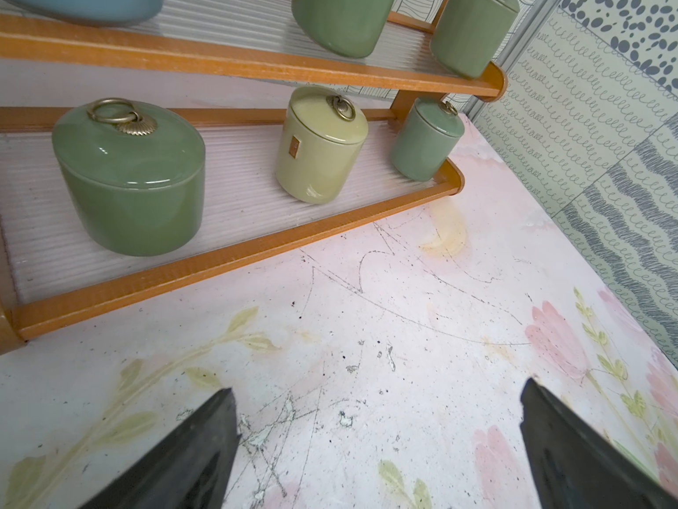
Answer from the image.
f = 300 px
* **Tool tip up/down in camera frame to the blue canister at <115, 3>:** up
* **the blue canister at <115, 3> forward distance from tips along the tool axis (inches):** 3.9
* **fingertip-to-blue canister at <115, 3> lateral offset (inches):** 4.6 left
